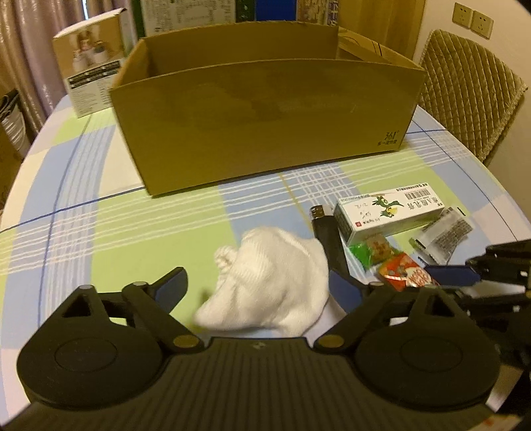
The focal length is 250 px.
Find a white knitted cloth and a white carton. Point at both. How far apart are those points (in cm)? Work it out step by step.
White knitted cloth: at (273, 281), depth: about 14.5 cm
White carton: at (391, 211), depth: about 21.2 cm
Offset across the image: about 12.4 cm
Depth offset = 21.2 - 14.5 = 6.7 cm
Total distance = sqrt(offset across the image^2 + depth offset^2) = sqrt(12.4^2 + 6.7^2) = 14.1 cm
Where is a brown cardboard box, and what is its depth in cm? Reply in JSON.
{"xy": [227, 100], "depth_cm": 19.2}
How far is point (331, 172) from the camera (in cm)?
28.4
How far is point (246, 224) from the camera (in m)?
0.236
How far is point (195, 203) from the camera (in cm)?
25.1
